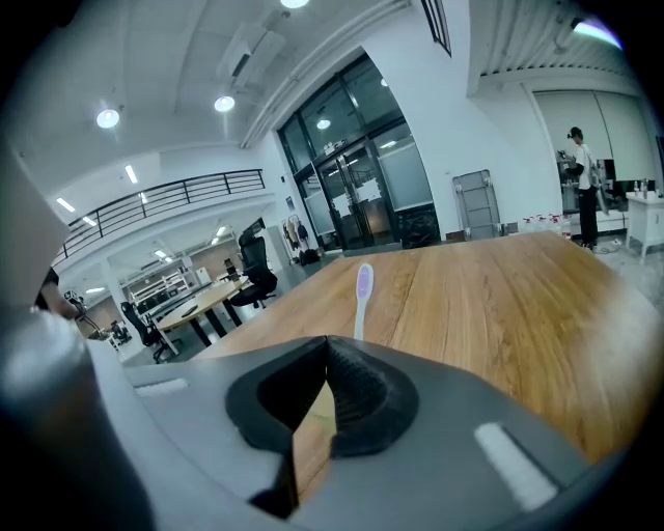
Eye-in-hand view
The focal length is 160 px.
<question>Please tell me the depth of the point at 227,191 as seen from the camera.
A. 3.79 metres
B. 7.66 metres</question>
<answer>A</answer>
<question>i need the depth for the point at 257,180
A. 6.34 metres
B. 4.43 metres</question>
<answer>B</answer>
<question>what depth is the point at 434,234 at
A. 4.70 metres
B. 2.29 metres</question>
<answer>B</answer>
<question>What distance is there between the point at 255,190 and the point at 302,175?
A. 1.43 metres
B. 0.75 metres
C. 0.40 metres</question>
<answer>A</answer>
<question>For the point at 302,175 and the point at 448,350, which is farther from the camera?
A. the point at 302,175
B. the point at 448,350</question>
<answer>A</answer>
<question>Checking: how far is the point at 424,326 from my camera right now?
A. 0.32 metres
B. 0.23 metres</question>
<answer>B</answer>
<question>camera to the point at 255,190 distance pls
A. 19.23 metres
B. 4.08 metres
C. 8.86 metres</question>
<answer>B</answer>
